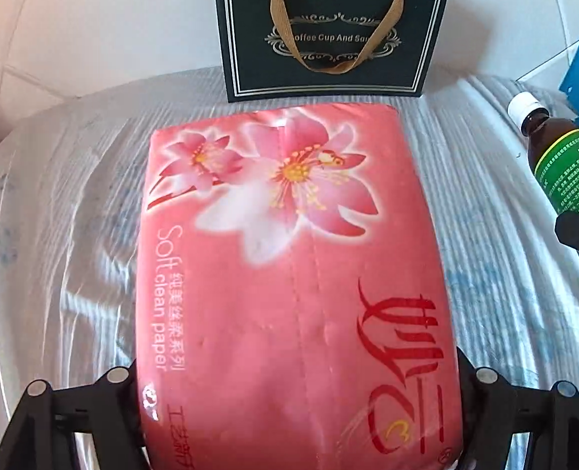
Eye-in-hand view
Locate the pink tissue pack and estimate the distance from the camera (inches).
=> <295, 293>, 3 inches
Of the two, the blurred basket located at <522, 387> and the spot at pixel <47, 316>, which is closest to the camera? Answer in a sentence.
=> I don't see the blurred basket anywhere in the frame.
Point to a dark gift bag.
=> <330, 39>
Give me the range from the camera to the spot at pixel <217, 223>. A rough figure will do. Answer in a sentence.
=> Measured from the camera, the spot at pixel <217, 223> is 4 inches away.
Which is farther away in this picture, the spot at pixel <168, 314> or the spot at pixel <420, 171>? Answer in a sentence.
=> Of the spot at pixel <168, 314> and the spot at pixel <420, 171>, the more distant from the viewpoint is the spot at pixel <420, 171>.
